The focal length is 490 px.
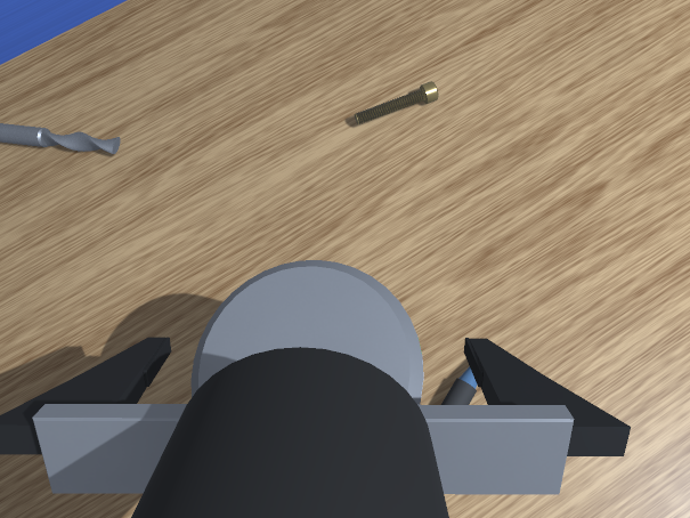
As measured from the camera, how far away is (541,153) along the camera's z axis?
0.973ft

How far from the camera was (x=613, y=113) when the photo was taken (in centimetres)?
30.2

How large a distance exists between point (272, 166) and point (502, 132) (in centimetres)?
14.6

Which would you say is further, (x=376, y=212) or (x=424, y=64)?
(x=424, y=64)

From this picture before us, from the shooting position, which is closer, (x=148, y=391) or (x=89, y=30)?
(x=148, y=391)

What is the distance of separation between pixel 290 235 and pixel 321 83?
116 mm

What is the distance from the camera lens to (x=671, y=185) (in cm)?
27.9

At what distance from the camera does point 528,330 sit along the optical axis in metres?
0.26

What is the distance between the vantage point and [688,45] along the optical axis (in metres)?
0.32

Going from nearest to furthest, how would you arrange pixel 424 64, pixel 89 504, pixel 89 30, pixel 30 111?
pixel 89 504
pixel 424 64
pixel 30 111
pixel 89 30

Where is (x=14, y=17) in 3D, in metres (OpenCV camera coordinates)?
(-0.332, -0.242, 0.498)

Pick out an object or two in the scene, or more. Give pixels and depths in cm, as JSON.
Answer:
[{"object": "bolt", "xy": [399, 103], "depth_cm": 31.4}]

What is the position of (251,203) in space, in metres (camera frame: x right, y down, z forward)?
(-0.058, -0.034, 0.308)

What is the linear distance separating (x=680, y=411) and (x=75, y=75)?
438mm

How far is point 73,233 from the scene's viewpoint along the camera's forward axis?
315 mm

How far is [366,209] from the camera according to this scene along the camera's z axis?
296mm

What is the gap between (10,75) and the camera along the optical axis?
0.38 m

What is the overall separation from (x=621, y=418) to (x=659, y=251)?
3.66 inches
